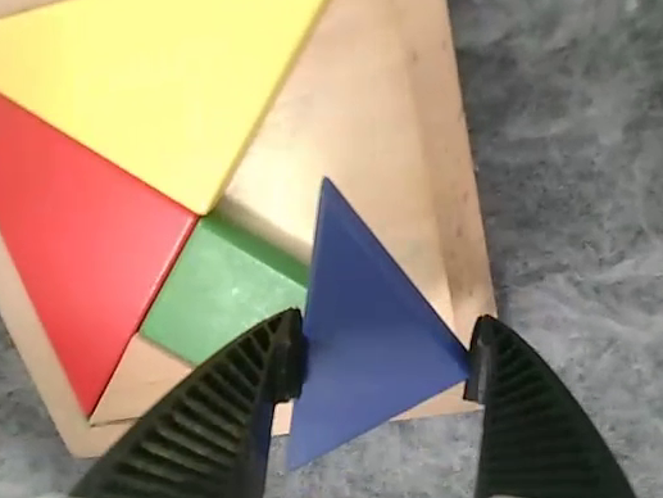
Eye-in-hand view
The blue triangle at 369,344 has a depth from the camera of 11.8 cm.
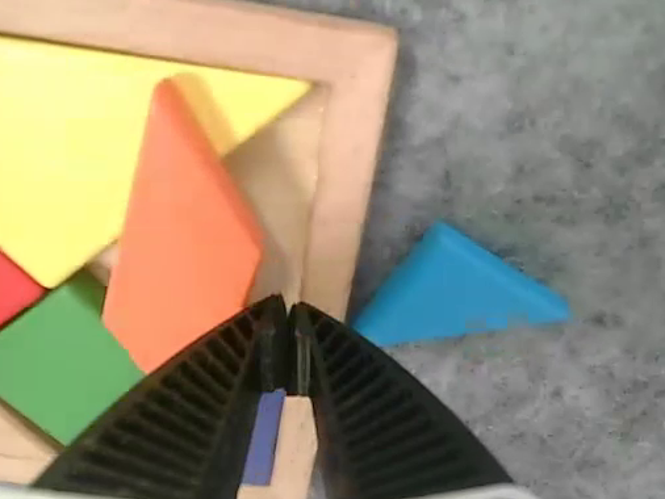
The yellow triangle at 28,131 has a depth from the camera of 11.5 cm.
